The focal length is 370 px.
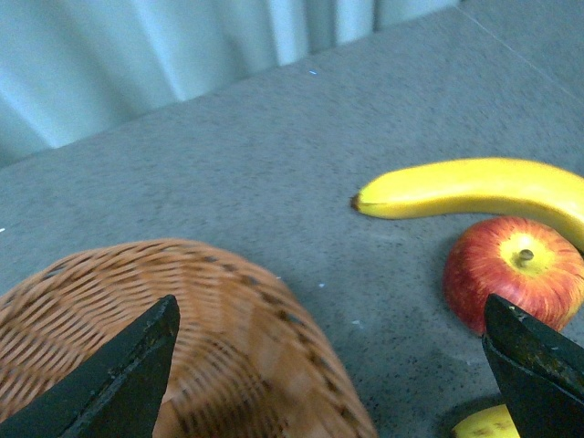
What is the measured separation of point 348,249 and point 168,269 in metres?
0.13

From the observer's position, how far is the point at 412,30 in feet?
1.33

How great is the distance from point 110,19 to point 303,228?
0.25 metres

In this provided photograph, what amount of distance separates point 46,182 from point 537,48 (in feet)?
1.65

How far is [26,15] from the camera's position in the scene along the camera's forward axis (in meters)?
0.29

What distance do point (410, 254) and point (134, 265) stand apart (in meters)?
0.18

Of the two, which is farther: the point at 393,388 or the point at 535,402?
the point at 393,388

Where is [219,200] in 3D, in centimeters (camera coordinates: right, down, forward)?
(-6.1, -2.0, 31.0)

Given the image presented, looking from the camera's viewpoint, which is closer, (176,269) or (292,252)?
(176,269)

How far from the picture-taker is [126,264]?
21.4 cm

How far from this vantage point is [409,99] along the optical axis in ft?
1.14

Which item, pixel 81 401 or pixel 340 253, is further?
pixel 340 253

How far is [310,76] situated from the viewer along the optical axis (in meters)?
0.39

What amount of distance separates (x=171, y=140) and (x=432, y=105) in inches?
9.97

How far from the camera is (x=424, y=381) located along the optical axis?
0.718 ft

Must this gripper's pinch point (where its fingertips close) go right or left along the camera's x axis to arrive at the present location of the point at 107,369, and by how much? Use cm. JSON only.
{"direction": "left", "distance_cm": 4.5}

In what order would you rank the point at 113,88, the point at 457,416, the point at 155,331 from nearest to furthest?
the point at 155,331
the point at 457,416
the point at 113,88

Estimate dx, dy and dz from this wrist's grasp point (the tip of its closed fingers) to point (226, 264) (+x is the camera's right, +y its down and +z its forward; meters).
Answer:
(-0.045, 0.001, 0.100)

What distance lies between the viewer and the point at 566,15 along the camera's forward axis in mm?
383

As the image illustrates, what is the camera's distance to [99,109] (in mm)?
373

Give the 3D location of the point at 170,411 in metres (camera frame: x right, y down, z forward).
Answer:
(-0.073, 0.112, 0.217)

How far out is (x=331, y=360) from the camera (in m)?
0.17

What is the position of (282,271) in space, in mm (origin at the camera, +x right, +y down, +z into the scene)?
(-7, 35, 268)

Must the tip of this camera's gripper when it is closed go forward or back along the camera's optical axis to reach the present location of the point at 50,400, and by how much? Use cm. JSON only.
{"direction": "back", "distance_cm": 3.9}

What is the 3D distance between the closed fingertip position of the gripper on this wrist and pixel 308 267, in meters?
0.17

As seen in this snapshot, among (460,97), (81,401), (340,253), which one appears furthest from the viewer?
(460,97)

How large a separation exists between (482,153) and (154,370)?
0.30 metres
